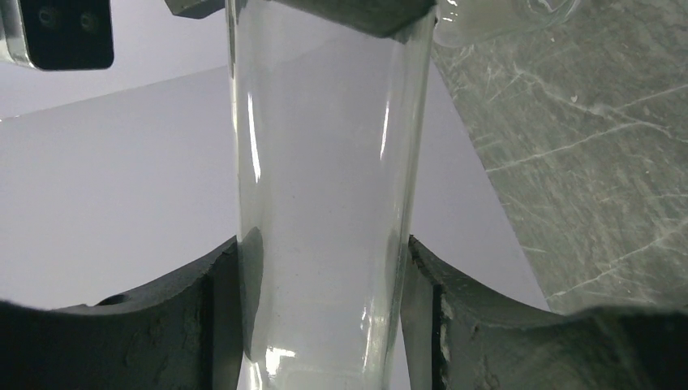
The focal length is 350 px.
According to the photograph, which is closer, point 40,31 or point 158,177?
point 40,31

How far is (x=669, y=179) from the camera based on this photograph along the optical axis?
0.334 meters

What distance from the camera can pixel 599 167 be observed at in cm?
40.8

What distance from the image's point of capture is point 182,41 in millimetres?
648

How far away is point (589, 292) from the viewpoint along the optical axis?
18.92 inches

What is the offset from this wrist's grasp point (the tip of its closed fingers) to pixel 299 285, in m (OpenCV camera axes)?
(-0.008, 0.011, -0.037)

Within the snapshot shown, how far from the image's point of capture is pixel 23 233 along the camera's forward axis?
630mm

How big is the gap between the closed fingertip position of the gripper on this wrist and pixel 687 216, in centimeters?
37.8

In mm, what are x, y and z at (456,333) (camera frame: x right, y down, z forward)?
(23, 28, 71)

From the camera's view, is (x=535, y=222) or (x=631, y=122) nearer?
(x=631, y=122)

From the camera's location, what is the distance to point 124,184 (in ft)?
2.160

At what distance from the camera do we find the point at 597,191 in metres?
0.421

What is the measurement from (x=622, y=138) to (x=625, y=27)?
0.361 ft

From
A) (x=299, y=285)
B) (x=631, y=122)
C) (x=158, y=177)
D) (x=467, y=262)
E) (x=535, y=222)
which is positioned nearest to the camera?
(x=299, y=285)

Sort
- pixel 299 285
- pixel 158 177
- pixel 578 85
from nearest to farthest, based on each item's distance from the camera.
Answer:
pixel 299 285 → pixel 578 85 → pixel 158 177

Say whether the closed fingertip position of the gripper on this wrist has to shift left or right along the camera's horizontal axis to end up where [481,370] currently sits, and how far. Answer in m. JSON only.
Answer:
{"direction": "right", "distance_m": 0.030}

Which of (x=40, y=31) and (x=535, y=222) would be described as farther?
(x=535, y=222)

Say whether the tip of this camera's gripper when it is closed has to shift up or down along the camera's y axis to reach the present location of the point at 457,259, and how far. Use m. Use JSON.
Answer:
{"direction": "down", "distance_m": 0.091}

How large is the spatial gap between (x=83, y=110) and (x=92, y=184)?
0.558 ft

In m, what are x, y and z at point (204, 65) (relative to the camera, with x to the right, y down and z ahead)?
(-0.287, -0.272, 0.720)

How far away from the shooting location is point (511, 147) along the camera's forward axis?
22.02 inches

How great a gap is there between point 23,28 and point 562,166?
534 millimetres

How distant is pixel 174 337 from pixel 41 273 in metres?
0.741

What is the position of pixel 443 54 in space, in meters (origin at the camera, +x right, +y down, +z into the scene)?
(0.197, -0.281, 0.686)

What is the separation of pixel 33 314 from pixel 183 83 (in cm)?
79.1

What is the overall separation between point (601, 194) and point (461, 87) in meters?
0.329

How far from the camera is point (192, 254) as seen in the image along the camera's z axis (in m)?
0.616
